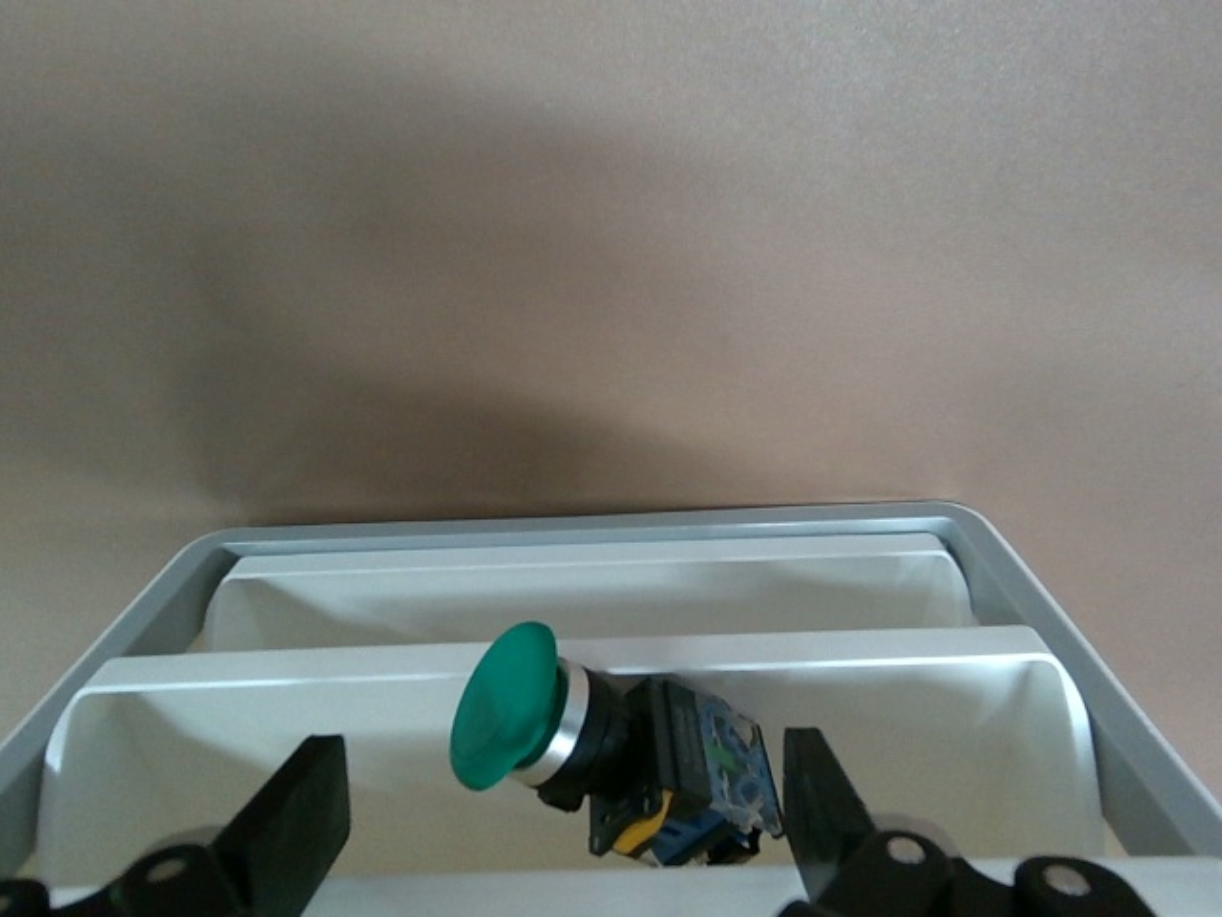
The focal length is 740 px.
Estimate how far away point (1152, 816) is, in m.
0.154
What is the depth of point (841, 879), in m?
0.098
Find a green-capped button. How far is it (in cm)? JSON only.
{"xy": [503, 721], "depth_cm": 15.5}
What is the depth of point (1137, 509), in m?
0.265
